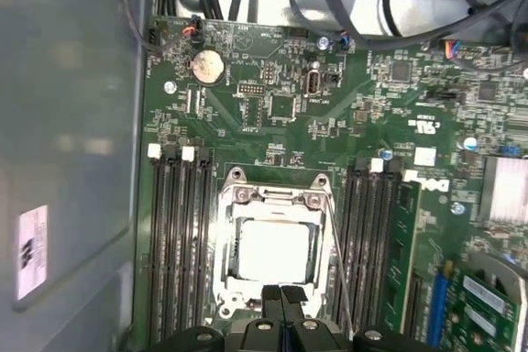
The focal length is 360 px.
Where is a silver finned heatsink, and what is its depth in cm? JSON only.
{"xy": [518, 189], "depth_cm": 22.8}
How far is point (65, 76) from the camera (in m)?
0.139
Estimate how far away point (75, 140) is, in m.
0.154
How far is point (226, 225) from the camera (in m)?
0.241
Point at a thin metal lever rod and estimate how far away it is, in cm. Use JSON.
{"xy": [336, 249], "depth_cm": 24.4}
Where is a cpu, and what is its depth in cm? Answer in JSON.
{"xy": [275, 249], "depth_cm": 23.7}
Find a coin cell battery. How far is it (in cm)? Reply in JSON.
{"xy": [208, 68], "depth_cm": 22.8}
